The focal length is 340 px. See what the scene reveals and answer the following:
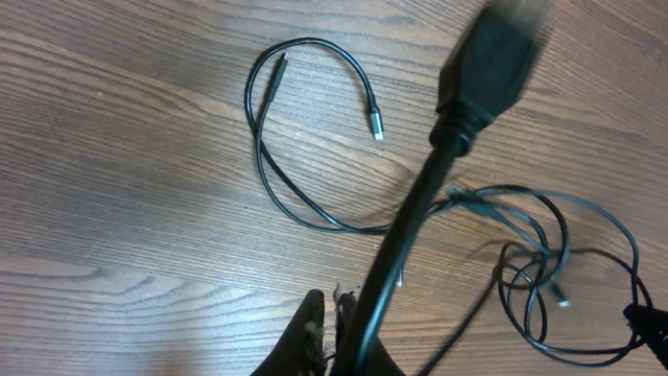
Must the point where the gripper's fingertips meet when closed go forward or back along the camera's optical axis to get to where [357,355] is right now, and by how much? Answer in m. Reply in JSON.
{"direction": "back", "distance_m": 0.035}

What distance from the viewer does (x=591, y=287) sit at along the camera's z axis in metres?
0.470

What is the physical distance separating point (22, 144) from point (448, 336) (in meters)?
0.458

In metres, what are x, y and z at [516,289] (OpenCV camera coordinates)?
(0.230, 0.128, 0.428)

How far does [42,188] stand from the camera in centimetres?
25.3

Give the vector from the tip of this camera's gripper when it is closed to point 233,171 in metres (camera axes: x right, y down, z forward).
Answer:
(-0.086, -0.048, 0.195)

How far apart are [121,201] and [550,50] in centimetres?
43.3

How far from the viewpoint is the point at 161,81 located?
0.843 feet

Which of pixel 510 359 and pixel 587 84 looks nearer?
pixel 587 84

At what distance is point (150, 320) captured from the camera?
303mm

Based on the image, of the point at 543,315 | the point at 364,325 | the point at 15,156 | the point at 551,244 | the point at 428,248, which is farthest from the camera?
the point at 543,315

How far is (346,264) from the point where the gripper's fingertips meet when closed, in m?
0.255

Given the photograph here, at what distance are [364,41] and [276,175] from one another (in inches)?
5.53

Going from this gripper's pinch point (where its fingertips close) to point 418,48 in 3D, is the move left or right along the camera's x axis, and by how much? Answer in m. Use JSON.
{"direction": "right", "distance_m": 0.077}

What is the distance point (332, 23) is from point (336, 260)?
0.717 ft

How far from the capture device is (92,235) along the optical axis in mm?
271

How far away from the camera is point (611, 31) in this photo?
1.201ft

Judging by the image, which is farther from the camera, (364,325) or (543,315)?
(543,315)

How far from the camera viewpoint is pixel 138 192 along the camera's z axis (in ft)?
0.894

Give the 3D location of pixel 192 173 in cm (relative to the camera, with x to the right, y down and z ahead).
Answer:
(-11.8, -1.2, 28.1)

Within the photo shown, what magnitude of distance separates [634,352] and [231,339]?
632mm

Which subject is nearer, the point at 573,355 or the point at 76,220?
the point at 76,220

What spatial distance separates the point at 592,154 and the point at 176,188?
0.460 m

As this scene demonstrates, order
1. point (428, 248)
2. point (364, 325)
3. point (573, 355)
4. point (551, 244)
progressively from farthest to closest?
1. point (573, 355)
2. point (551, 244)
3. point (428, 248)
4. point (364, 325)

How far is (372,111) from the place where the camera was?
305 millimetres

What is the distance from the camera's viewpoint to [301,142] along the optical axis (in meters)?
0.300

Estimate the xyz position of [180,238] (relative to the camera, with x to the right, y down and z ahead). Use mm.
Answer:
(-134, 43, 292)
